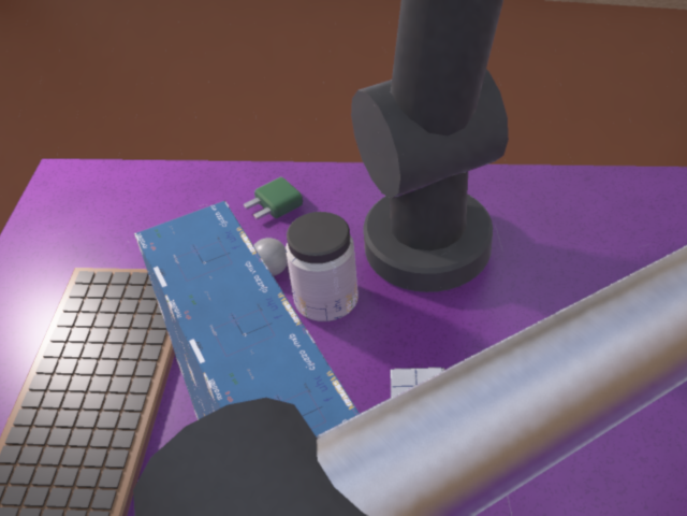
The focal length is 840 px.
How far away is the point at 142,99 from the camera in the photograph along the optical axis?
2.738 m

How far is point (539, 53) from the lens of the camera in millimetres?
2782

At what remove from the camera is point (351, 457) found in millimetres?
305

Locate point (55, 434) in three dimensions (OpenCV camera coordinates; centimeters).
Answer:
(-25.1, 15.4, 74.6)

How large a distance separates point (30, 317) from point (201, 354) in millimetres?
499

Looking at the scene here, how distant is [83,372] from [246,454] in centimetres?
54.2

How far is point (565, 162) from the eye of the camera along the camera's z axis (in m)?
2.377

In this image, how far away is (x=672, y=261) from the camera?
0.404 m

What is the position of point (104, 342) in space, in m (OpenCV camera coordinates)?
(-0.229, 0.081, 0.819)

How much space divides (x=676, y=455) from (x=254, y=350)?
0.442 m

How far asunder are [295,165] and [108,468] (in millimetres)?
435

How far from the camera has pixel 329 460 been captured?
0.996ft

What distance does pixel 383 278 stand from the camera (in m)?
0.866

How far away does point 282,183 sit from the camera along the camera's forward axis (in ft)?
3.148

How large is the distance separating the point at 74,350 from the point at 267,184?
283 millimetres

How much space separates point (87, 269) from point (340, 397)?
554 millimetres

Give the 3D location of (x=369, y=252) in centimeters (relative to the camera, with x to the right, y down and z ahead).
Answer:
(2.7, -0.6, 86.6)

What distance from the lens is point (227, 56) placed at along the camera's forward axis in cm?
288.9
